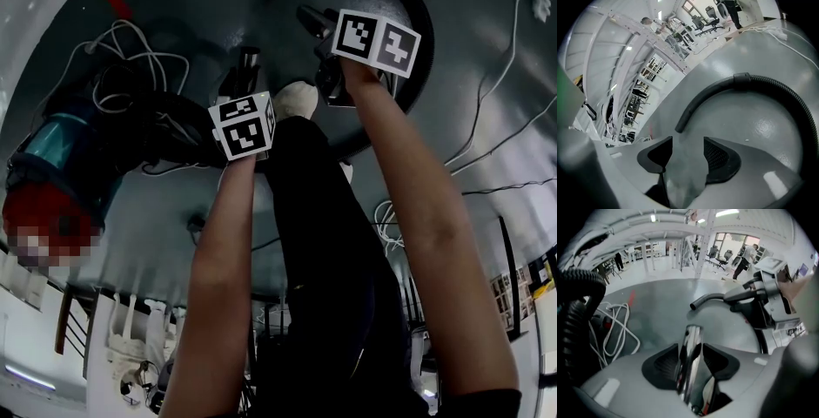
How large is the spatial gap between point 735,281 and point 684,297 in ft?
5.147

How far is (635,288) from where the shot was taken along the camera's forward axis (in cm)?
30.1

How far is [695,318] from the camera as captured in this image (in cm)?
24.7

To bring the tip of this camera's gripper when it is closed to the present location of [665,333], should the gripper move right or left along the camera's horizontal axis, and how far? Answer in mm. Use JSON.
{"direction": "left", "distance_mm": 91}

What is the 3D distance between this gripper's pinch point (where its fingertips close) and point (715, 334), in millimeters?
145

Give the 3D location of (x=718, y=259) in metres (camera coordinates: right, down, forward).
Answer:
(1.389, -2.592, 2.224)

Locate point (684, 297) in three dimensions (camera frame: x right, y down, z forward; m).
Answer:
(-0.027, -0.082, 0.307)

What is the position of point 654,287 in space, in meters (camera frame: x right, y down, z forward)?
(-0.210, -0.157, 0.324)

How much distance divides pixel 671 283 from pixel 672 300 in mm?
155

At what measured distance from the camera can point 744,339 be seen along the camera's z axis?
217 millimetres

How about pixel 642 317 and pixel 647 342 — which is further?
pixel 642 317

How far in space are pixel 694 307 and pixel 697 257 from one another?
3.476 m

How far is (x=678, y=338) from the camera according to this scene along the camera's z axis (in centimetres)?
19.3

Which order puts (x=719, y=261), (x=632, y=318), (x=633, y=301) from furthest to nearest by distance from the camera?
(x=719, y=261)
(x=633, y=301)
(x=632, y=318)

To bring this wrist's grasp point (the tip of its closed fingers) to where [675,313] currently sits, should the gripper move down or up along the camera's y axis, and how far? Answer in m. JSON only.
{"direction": "up", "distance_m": 0.054}

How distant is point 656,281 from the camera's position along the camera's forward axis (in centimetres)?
36.3

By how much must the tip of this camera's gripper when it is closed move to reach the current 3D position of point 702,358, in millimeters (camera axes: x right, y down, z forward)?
(32, 86, 56)

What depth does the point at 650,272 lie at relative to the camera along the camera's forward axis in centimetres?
74.7

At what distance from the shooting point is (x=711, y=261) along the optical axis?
3117 millimetres

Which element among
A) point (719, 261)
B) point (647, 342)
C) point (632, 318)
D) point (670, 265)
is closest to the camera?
point (647, 342)

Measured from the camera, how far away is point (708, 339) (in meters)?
0.206

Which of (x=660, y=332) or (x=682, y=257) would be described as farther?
(x=682, y=257)

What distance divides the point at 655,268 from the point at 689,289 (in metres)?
1.780

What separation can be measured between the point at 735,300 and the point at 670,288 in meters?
0.319

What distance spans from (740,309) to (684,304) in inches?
8.72

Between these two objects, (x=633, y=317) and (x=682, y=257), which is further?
(x=682, y=257)

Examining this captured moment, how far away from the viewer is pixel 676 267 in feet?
2.860
